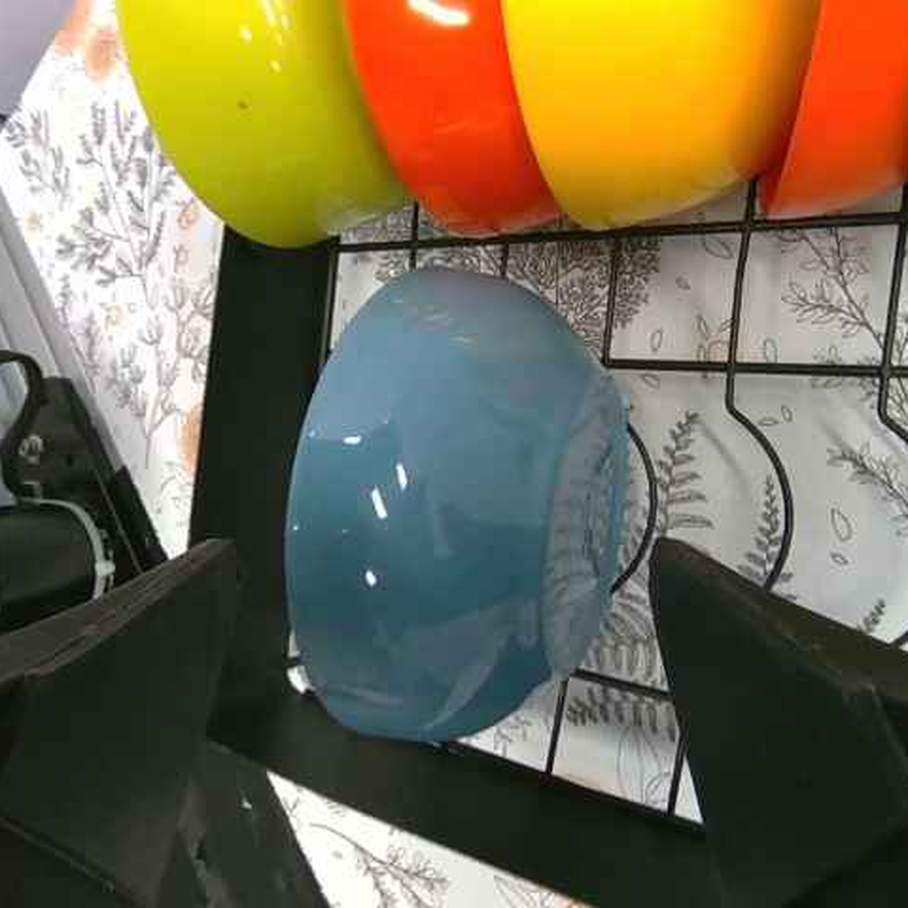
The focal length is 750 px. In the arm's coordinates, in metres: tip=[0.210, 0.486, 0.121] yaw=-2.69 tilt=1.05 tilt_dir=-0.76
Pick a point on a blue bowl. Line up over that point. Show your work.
Blue bowl: pixel (458, 487)
Going straight down, the gripper lands at: (442, 557)
Error right in the image ≈ 0.009 m
Error up in the image ≈ 0.014 m
Image right, in the arm's axes = (cos(yaw), sin(yaw)) = (cos(-2.69), sin(-2.69)) = (-0.900, -0.436)
Image up, in the arm's axes = (-sin(yaw), cos(yaw)) = (0.436, -0.900)
Move = error right * image right + error up * image up = 0.009 * (-0.900, -0.436) + 0.014 * (0.436, -0.900) = (-0.002, -0.017) m
New position = tip + move = (0.210, 0.486) + (-0.002, -0.017) = (0.208, 0.469) m
Length of the move = sqrt((-0.002)^2 + (-0.017)^2) = 0.017 m
Lined up already (within 0.02 m)? 0.017 < 0.02, so yes
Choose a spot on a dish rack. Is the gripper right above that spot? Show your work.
Dish rack: pixel (500, 803)
Going straight down, the gripper lands at: (442, 557)
Error right in the image ≈ -0.027 m (as if seen from straight overhead; perspective puts the point's pixel right of the landing spot)
Error up in the image ≈ -0.077 m
Image right, in the arm's axes = (cos(yaw), sin(yaw)) = (cos(-2.69), sin(-2.69)) = (-0.900, -0.436)
Image up, in the arm's axes = (-sin(yaw), cos(yaw)) = (0.436, -0.900)
Move = error right * image right + error up * image up = -0.027 * (-0.900, -0.436) + (-0.077) * (0.436, -0.900) = (-0.009, 0.081) m
New position = tip + move = (0.210, 0.486) + (-0.009, 0.081) = (0.201, 0.567) m
Length of the move = sqrt((-0.009)^2 + 0.081^2) = 0.081 m
Lined up (within 0.02 m)? 0.081 >= 0.02, so no
